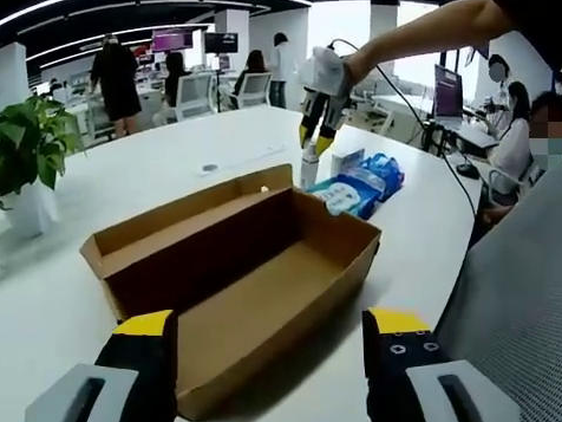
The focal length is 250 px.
Can you see whether the spot at pixel <347, 37> or the spot at pixel <214, 300> is farther from the camera?
Answer: the spot at pixel <347, 37>
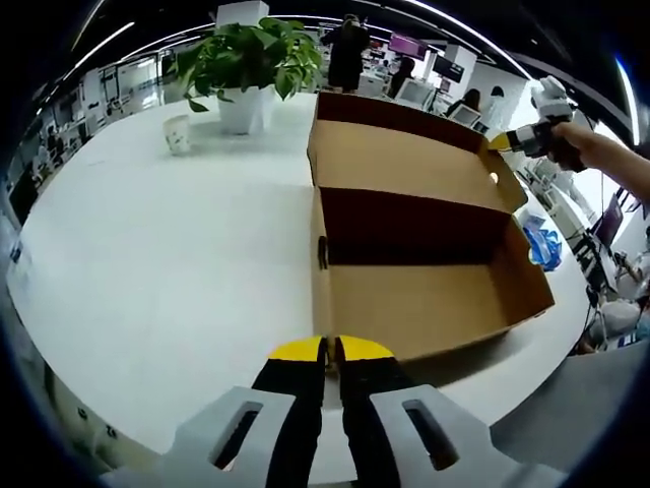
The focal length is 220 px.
Can you see whether the spot at pixel <200, 286> or the spot at pixel <360, 356> is farther from the camera?
Answer: the spot at pixel <200, 286>
